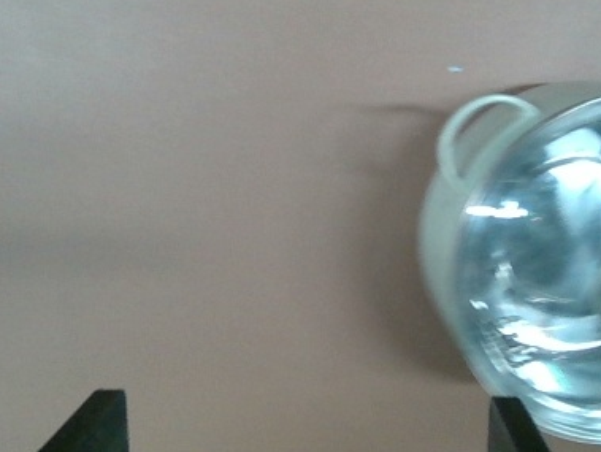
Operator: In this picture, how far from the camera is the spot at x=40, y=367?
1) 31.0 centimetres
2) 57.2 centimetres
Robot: 2
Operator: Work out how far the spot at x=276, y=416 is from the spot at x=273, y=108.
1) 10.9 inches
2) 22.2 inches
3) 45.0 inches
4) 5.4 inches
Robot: 1
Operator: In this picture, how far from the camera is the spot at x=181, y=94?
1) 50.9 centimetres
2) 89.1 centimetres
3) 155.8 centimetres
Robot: 1
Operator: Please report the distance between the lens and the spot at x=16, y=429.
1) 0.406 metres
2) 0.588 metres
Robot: 2
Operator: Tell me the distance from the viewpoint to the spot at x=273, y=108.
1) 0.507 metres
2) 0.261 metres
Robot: 1
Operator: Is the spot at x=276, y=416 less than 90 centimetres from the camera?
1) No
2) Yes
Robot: 2
